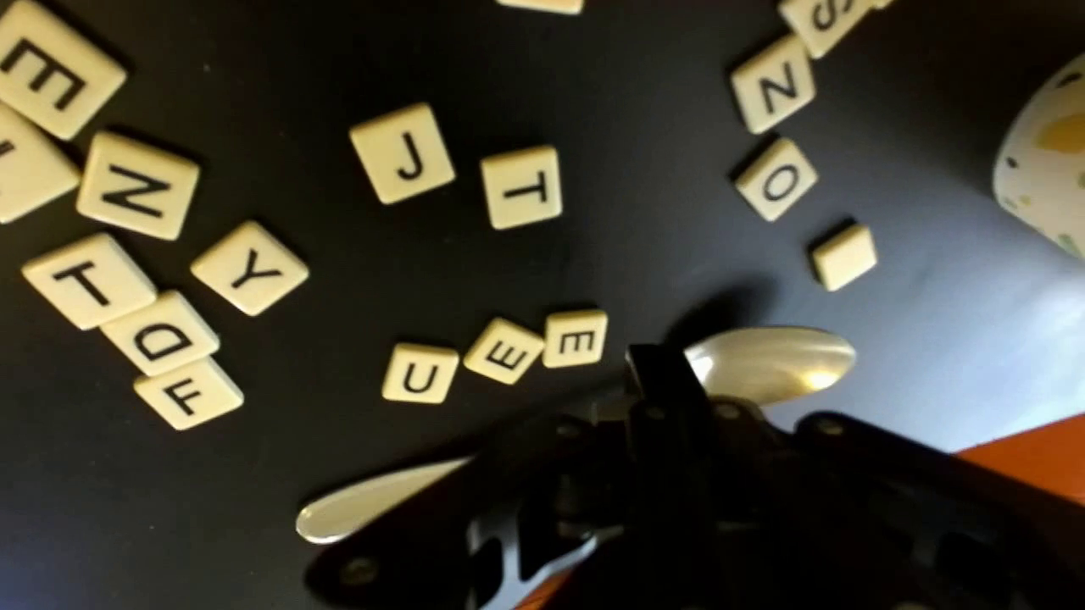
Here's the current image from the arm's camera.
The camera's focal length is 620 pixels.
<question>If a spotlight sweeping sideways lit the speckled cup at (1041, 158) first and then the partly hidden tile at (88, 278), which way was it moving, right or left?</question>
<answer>Left</answer>
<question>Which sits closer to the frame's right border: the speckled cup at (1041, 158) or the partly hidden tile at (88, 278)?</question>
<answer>The speckled cup</answer>
